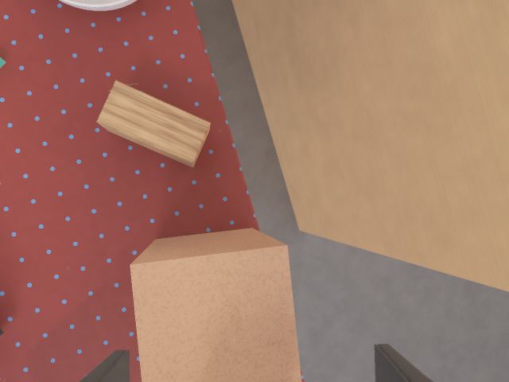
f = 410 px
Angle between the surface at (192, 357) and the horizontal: 0°
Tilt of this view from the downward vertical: 8°
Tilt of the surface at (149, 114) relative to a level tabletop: 0°
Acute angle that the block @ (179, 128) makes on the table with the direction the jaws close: 24°
